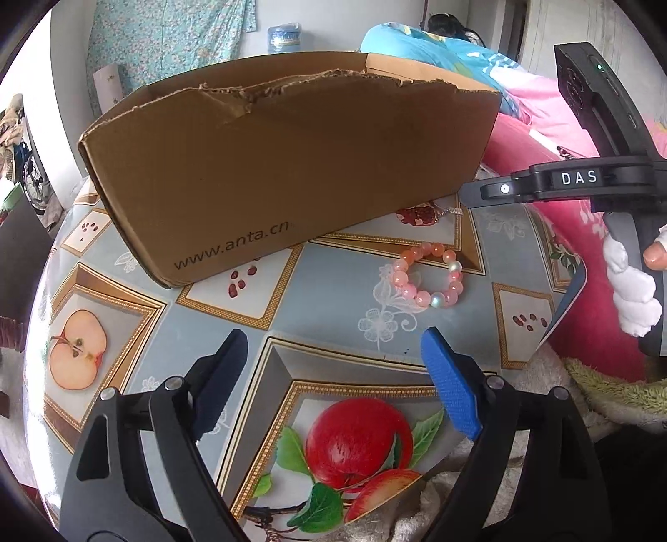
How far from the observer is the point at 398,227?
194 mm

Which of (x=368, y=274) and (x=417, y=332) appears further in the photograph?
(x=368, y=274)

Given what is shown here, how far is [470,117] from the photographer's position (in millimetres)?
159

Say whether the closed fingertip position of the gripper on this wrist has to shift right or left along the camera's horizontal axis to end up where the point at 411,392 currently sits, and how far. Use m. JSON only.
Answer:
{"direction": "right", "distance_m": 0.039}

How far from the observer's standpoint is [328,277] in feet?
0.526

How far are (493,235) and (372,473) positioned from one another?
0.680ft

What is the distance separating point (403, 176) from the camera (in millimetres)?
177

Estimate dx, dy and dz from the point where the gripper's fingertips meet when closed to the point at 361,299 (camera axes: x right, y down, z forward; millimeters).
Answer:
(15, -14, 21)

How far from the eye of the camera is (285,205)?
0.146 m

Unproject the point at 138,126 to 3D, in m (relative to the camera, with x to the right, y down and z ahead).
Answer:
(-0.081, -0.057, 0.069)

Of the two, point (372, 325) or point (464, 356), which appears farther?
point (372, 325)

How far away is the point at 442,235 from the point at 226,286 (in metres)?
0.164

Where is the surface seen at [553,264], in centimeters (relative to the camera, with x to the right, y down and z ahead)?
(20.6, -0.1, 17.8)

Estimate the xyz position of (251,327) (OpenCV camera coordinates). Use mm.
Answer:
(-48, 35, 136)

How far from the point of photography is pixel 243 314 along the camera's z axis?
141 mm

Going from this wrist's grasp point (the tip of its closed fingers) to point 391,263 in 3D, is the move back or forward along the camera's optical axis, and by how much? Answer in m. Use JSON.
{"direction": "forward", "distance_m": 0.040}

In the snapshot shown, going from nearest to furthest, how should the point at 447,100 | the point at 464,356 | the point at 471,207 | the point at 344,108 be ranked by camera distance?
the point at 464,356 < the point at 344,108 < the point at 447,100 < the point at 471,207

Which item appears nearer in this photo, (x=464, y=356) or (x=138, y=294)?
(x=464, y=356)

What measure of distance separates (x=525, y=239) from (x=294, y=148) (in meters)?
0.220

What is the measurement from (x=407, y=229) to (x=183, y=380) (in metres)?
0.178

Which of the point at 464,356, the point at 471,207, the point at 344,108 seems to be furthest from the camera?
the point at 471,207

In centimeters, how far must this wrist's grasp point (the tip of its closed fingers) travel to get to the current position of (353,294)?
3.1

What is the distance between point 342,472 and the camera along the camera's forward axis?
0.089 m

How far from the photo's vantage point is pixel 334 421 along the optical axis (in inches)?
4.15

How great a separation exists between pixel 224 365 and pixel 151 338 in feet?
0.265

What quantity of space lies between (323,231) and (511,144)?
1.143 ft

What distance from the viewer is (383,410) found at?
0.109 metres
